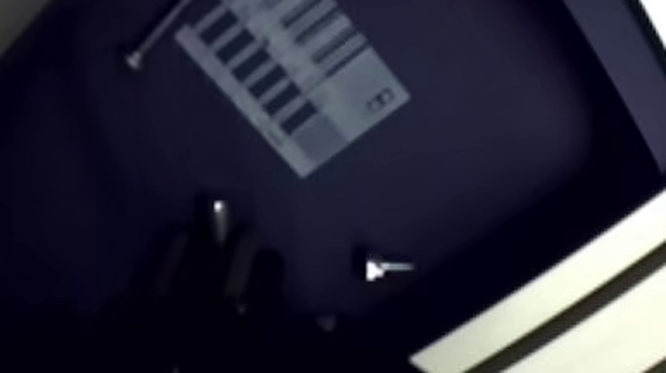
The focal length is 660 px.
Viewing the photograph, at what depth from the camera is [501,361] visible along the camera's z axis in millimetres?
218

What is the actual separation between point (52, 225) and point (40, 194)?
0.010m

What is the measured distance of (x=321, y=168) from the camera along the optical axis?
0.565ft

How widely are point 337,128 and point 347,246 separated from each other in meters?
0.035

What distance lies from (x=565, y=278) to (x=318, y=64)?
0.104 m

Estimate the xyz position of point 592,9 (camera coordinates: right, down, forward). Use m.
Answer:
(0.056, -0.038, 0.132)

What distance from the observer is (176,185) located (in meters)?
0.174

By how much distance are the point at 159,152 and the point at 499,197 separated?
0.092m

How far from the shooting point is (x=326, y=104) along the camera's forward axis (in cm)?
16.4

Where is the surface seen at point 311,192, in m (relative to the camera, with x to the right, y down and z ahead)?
(-0.006, 0.002, 0.175)

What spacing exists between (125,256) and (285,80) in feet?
0.233

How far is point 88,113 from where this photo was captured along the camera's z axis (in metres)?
0.165

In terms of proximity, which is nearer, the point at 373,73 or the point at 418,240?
the point at 373,73

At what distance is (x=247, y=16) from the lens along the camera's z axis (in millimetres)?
154

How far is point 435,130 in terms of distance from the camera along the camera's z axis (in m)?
0.168

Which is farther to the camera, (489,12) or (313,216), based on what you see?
(313,216)

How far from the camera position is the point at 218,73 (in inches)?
6.32

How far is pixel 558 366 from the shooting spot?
8.52 inches

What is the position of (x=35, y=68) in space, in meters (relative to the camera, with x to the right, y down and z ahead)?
(-0.078, -0.031, 0.159)

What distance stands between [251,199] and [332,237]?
0.025 m
